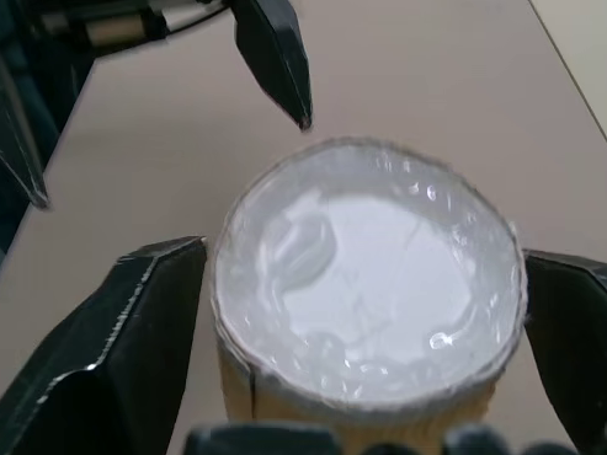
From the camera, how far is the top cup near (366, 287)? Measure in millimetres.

Around 86 millimetres

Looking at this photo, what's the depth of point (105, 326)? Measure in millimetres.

Around 64 millimetres

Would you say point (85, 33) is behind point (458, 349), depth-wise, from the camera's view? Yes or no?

Yes

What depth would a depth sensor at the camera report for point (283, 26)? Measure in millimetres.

Around 157 millimetres

